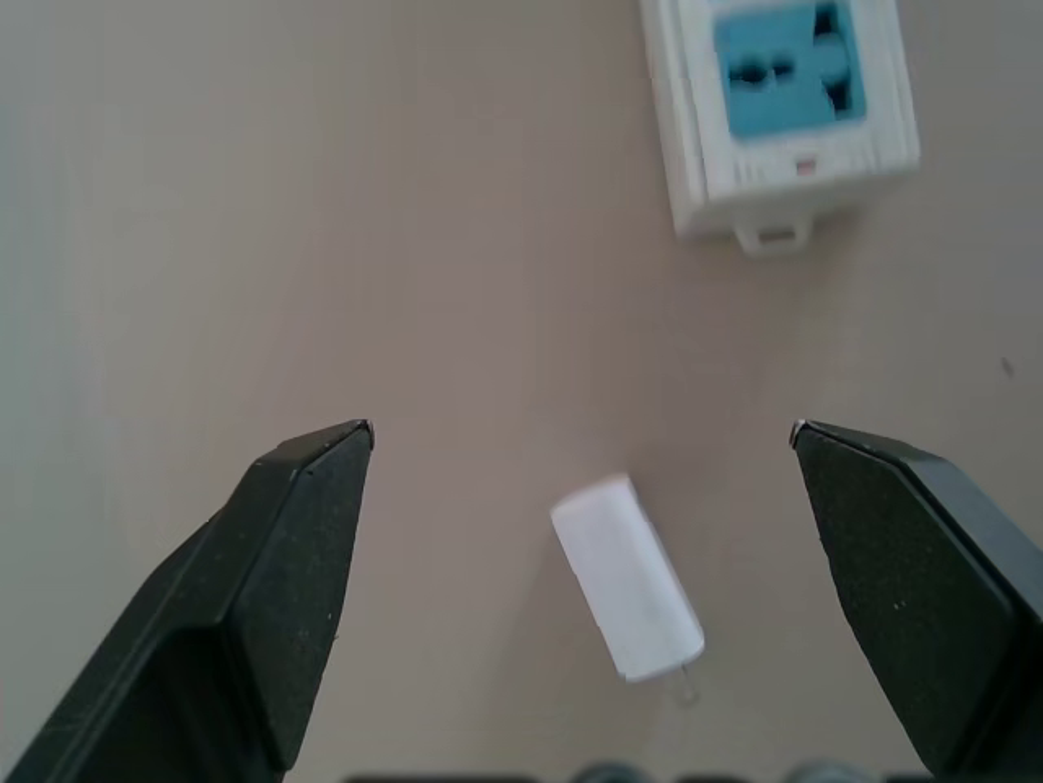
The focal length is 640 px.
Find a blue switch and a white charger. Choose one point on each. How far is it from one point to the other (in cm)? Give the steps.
Blue switch: pixel (791, 66), depth ≈ 15.8 cm
White charger: pixel (784, 97), depth ≈ 15.7 cm
Difference in the image plane ≈ 0.9 cm
Depth difference = 15.8 - 15.7 = 0.1 cm
Straight-line distance = √(difference in the image plane² + depth difference²) = √(0.9² + 0.1²) = 0.9 cm
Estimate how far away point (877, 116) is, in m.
0.154
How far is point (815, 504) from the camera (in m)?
0.098
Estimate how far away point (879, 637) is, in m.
0.079
